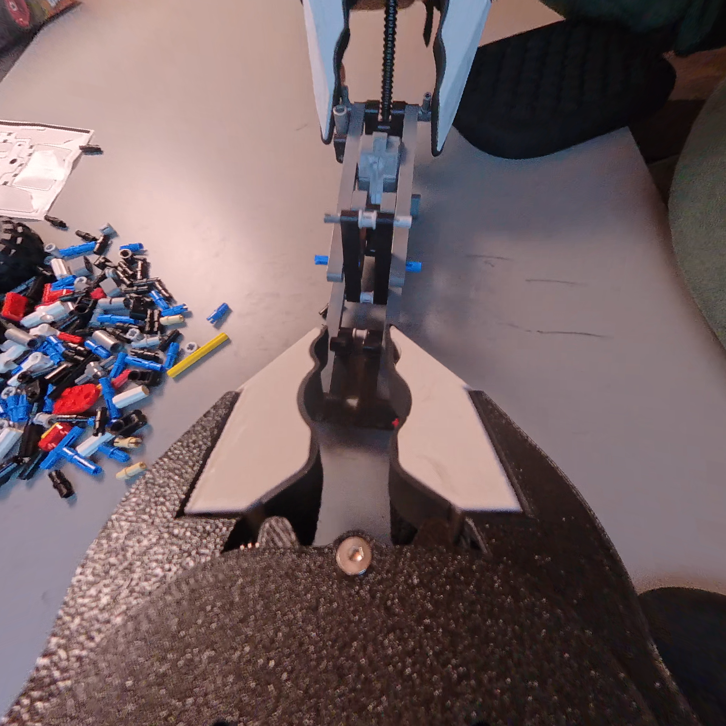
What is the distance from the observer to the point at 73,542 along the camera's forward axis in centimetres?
15.0

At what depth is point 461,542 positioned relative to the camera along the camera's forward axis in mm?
66

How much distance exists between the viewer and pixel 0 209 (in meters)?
0.233

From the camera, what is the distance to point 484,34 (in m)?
0.303

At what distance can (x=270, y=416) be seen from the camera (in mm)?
86

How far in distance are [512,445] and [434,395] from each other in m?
0.025

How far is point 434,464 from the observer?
0.073m

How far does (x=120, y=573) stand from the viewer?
0.053m

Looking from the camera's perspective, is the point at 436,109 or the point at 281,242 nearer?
the point at 436,109

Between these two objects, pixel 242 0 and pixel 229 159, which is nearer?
pixel 229 159

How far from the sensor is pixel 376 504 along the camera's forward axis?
0.152 meters

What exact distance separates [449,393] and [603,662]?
6.3 cm

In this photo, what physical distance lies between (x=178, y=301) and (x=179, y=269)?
1.06 inches

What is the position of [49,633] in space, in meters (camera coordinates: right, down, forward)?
(-0.140, 0.121, 0.136)

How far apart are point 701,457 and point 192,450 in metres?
0.227

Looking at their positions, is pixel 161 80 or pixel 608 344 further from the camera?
pixel 161 80

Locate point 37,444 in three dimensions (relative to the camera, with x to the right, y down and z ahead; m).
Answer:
(-0.176, 0.044, 0.165)

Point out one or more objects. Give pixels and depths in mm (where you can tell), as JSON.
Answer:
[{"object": "long grey-and-black plastic beam assembly", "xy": [369, 236]}, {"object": "grey desk", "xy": [510, 244], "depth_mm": 208}]
